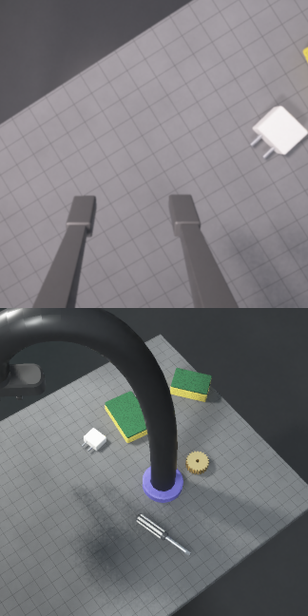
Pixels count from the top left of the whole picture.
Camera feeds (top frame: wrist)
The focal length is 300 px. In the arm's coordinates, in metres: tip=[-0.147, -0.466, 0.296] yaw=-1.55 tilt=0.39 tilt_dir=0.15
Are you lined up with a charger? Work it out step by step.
Charger: pixel (278, 131)
Where the gripper would land: (141, 157)
Offset right in the picture ≈ 0.148 m
Offset up in the picture ≈ 0.027 m
Picture right, in the arm's axes = (cos(yaw), sin(yaw)) = (cos(-1.55), sin(-1.55)) = (0.021, -1.000)
Picture up, in the arm's axes = (-sin(yaw), cos(yaw)) = (1.000, 0.021)
Move = offset right × picture right + offset up × picture up = 0.148 × (0.021, -1.000) + 0.027 × (1.000, 0.021) = (0.030, -0.147) m
Goal = tip + move = (-0.147, -0.466) + (0.030, -0.147) = (-0.117, -0.613) m
Distance to move = √(0.030² + (-0.147)²) = 0.150 m
Lined up (within 0.02 m)? 0.150 ≥ 0.02, so no
